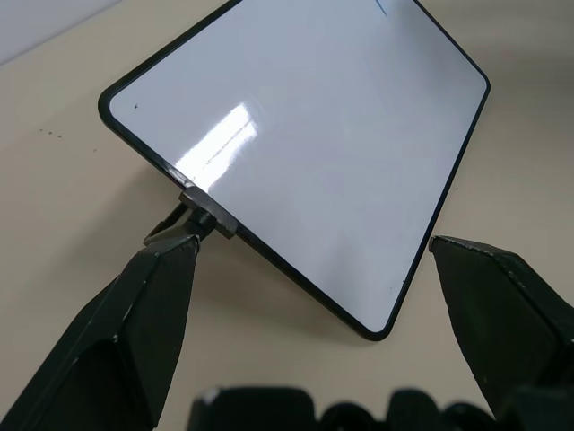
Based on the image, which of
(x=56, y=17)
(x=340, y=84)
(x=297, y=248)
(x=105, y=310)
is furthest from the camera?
(x=56, y=17)

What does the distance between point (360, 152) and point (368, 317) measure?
0.340 ft

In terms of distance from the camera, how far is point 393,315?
0.21m

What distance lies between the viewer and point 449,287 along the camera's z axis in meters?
0.09

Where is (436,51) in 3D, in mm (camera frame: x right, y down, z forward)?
(124, -140, 294)

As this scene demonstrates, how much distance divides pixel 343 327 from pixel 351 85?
0.16 m

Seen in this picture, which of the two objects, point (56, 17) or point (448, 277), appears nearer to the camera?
point (448, 277)

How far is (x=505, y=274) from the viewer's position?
71mm

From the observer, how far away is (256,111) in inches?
7.96

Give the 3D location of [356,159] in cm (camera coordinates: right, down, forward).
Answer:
(4.3, -3.8, 22.8)

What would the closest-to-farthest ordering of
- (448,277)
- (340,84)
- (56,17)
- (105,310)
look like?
(105,310), (448,277), (340,84), (56,17)

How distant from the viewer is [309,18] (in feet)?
0.78

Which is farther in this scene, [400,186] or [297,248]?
[400,186]

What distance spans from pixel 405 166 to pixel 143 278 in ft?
0.70

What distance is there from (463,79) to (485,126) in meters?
0.04

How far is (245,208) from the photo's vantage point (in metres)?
0.19

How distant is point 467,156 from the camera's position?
0.939 ft

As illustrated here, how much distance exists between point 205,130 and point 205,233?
0.181 ft

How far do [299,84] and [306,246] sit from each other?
102 millimetres

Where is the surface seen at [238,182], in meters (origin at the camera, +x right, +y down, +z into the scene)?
(-0.027, -0.019, 0.187)

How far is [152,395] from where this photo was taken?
0.224 ft

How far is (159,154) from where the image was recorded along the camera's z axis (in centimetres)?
17.1
